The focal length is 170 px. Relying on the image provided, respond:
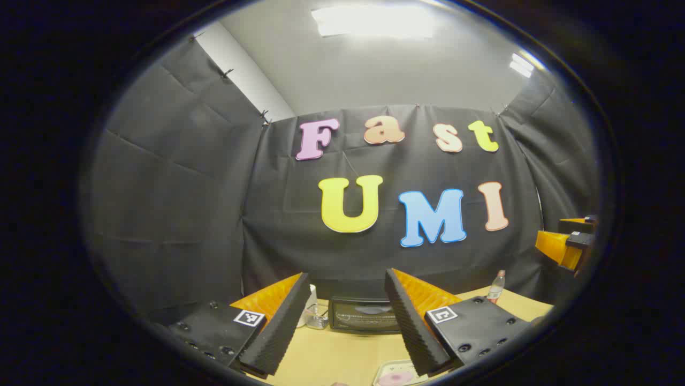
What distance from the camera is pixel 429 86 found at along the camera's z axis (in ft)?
5.65

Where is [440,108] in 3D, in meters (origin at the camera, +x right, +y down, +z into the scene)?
(0.764, -0.782, 1.024)

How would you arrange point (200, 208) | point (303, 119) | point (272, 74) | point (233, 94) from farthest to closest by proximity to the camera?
point (272, 74) > point (303, 119) > point (233, 94) > point (200, 208)

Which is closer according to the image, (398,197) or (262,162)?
(398,197)

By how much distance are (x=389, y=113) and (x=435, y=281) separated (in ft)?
4.07

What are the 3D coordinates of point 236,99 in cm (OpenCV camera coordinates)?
(-78.0, -79.7, 88.1)

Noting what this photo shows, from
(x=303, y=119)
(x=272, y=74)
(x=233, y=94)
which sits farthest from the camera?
(x=272, y=74)

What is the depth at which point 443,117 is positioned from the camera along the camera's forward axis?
3.259ft

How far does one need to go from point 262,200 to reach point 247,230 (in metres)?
0.24

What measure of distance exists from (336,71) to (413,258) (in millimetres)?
2522

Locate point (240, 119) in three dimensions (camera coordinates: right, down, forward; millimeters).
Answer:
(-747, -633, 963)

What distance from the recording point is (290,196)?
38.41 inches

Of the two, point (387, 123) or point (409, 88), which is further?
point (409, 88)

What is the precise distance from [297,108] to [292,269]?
2714mm

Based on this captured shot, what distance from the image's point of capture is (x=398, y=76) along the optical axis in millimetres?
1707

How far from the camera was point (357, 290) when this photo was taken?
74.8cm

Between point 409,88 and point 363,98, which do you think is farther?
point 363,98

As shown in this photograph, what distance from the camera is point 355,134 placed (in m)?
1.05

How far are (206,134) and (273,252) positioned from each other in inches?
34.75

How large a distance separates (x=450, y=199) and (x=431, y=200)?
115 millimetres

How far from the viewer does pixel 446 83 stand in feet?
5.11

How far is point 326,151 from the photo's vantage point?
3.414 feet

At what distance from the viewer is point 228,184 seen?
2.835ft
